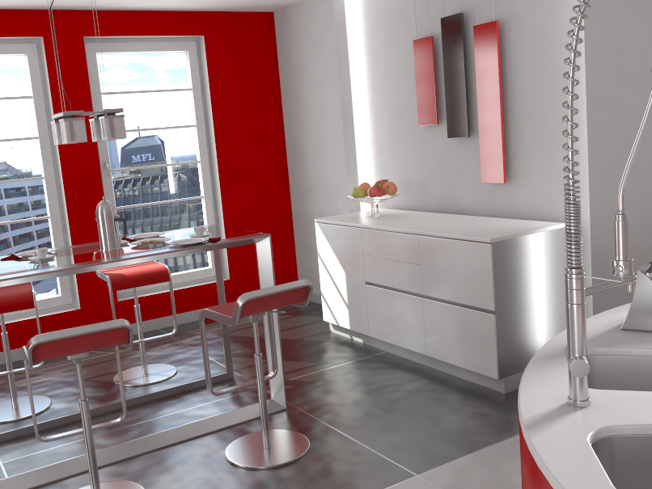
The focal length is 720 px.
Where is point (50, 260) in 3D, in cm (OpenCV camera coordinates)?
(-139, 8, 360)

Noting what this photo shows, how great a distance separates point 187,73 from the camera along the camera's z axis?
19.9 feet

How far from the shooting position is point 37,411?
4291 mm

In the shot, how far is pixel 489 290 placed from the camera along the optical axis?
3909 millimetres

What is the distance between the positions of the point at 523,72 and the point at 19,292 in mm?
3287

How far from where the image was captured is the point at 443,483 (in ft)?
10.1

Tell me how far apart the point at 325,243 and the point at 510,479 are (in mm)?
2555

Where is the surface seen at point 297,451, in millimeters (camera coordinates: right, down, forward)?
(-139, 999, 3473)

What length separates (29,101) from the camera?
543 cm

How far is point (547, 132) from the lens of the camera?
427 cm

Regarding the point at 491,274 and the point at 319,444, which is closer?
the point at 319,444

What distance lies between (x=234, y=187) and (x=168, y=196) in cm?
58

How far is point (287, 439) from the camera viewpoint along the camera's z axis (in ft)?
11.9

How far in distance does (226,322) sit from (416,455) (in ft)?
3.55

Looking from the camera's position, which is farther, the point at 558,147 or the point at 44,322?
the point at 44,322

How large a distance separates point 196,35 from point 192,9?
0.21 meters

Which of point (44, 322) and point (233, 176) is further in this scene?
point (233, 176)

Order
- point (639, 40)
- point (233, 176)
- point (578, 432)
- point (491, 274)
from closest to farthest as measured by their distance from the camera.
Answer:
point (578, 432)
point (639, 40)
point (491, 274)
point (233, 176)

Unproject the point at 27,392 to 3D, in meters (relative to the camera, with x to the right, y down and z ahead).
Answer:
(-1.96, 0.97, 4.69)

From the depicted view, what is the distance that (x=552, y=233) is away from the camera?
13.5 feet

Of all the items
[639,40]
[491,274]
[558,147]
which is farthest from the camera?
[558,147]

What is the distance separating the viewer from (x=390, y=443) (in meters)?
3.51

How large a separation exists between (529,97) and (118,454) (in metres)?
3.07
